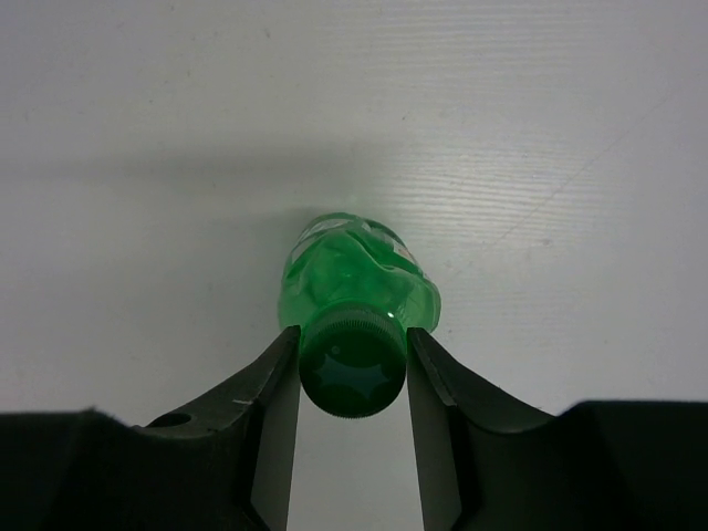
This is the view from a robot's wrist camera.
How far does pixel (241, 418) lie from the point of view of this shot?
74 mm.

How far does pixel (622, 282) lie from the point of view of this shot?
276 mm.

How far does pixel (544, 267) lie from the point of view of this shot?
275 mm.

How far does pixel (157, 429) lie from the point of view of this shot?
68 mm.

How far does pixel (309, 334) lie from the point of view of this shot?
126 mm.

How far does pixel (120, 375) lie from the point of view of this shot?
292 mm.

